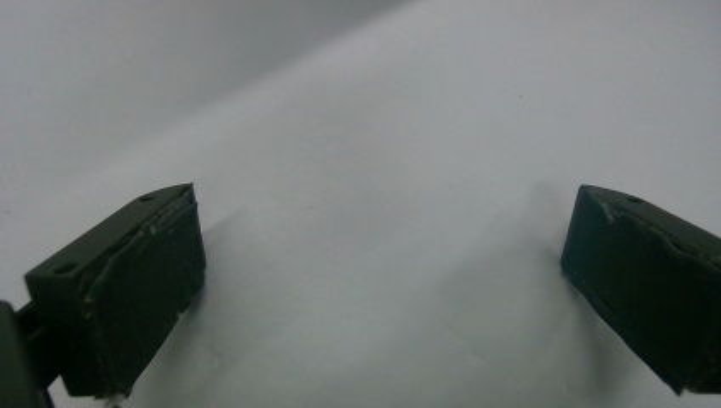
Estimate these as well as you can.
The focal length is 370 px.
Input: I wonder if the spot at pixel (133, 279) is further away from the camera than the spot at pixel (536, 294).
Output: no
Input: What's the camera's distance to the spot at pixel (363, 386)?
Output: approx. 3.5 in
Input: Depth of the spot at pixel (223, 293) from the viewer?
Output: approx. 3.8 in
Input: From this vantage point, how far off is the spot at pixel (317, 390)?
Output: approx. 3.5 in
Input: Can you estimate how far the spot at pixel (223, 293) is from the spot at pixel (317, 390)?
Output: approx. 1.3 in
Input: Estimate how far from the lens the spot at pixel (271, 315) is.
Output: approx. 3.7 in
